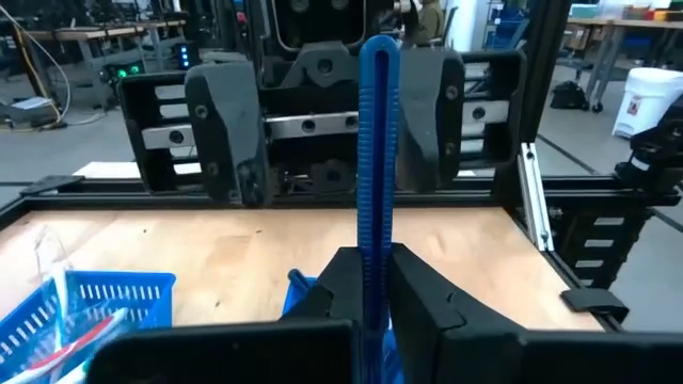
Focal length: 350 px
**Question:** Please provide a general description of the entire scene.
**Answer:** A pair of black gripper fingers holds a long blue plastic object upright above a light wooden work surface, with a blue basket containing plastic-wrapped items at the lower left. Black robotic equipment and a dark metal frame stand beyond the surface. The background shows a grey floor, tables, cables and a white bin.

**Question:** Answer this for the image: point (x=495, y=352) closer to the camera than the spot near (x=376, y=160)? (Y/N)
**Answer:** Y.

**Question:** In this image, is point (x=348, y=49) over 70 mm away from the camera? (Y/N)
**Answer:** Y.

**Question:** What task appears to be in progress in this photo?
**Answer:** A robotic gripper appears to be picking up or moving a long blue plastic object over a work table.

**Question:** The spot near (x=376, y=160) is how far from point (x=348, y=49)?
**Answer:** 98 mm.

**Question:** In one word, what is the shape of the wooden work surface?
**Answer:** Rectangular

